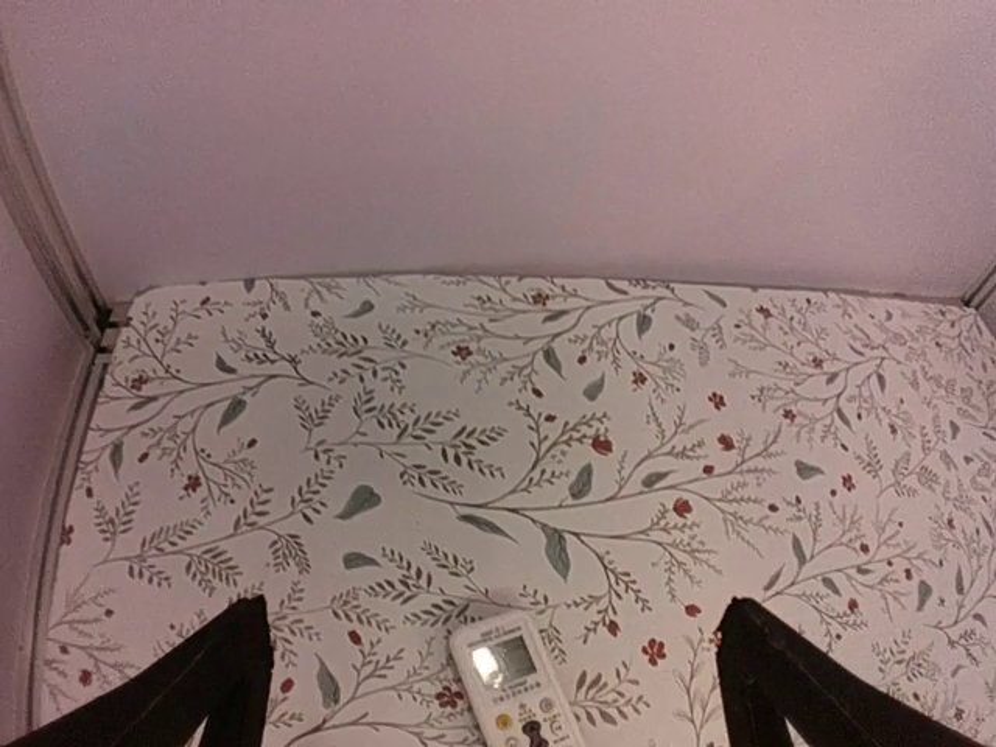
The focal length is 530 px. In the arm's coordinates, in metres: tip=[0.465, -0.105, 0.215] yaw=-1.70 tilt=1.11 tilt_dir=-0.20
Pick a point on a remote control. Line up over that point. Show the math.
Remote control: pixel (520, 707)
Where the gripper would land: (444, 689)
Gap right in the image ≈ 0.039 m
Gap up in the image ≈ -0.011 m
Image right, in the arm's axes = (cos(yaw), sin(yaw)) = (cos(-1.70), sin(-1.70)) = (-0.129, -0.992)
Image up, in the arm's axes = (-sin(yaw), cos(yaw)) = (0.992, -0.129)
Move = gap right × image right + gap up × image up = 0.039 × (-0.129, -0.992) + (-0.011) × (0.992, -0.129) = (-0.016, -0.037) m
New position = tip + move = (0.465, -0.105) + (-0.016, -0.037) = (0.449, -0.142) m
Distance to move = √((-0.016)² + (-0.037)²) = 0.040 m
Lined up already (within 0.02 m)? 0.040 ≥ 0.02, so no
